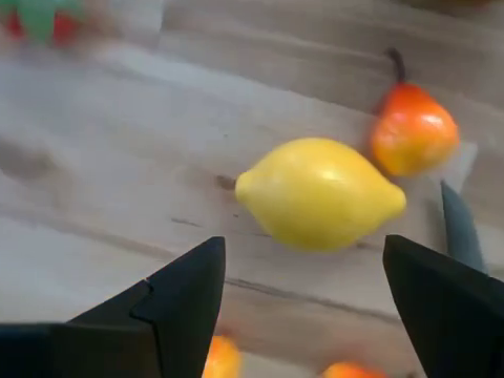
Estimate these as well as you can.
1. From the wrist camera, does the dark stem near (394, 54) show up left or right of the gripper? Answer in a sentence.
In the photo, the dark stem near (394, 54) is found to the right of the gripper.
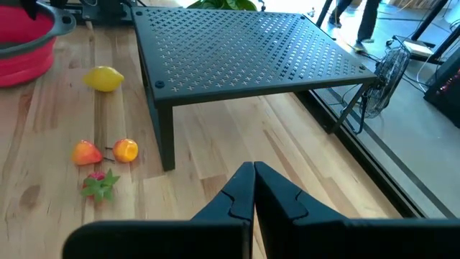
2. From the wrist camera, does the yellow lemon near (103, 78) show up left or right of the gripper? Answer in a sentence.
In the photo, the yellow lemon near (103, 78) is found to the left of the gripper.
